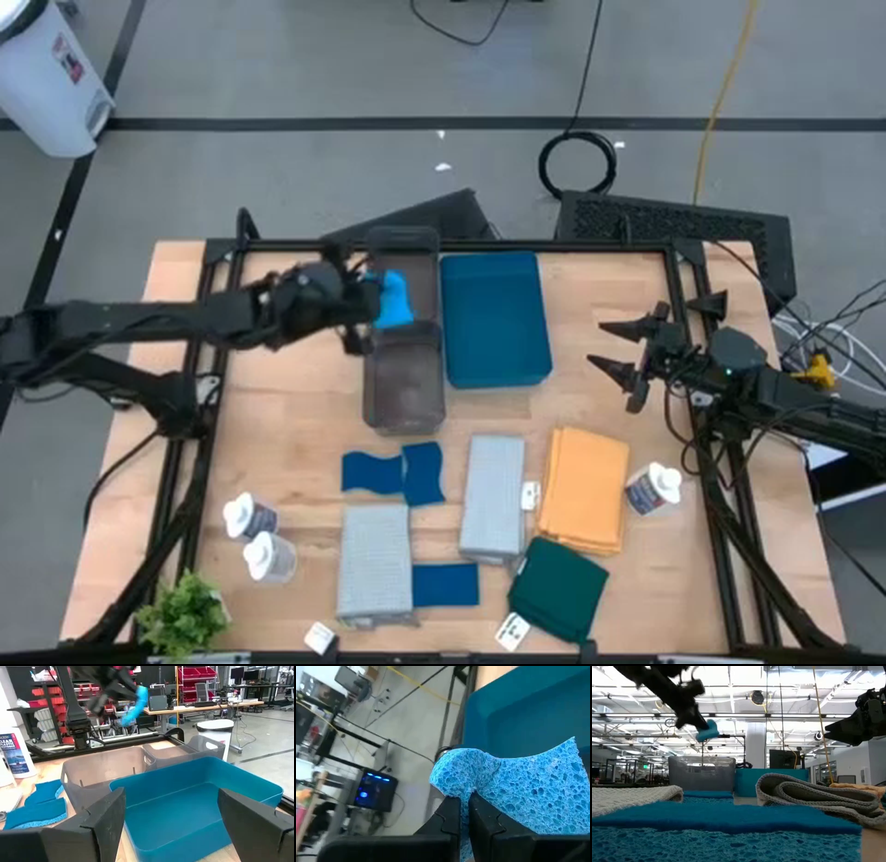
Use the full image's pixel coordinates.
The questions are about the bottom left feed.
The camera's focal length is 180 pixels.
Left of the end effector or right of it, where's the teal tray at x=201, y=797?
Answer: right
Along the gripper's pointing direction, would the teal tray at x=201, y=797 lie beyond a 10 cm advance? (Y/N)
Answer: Y.
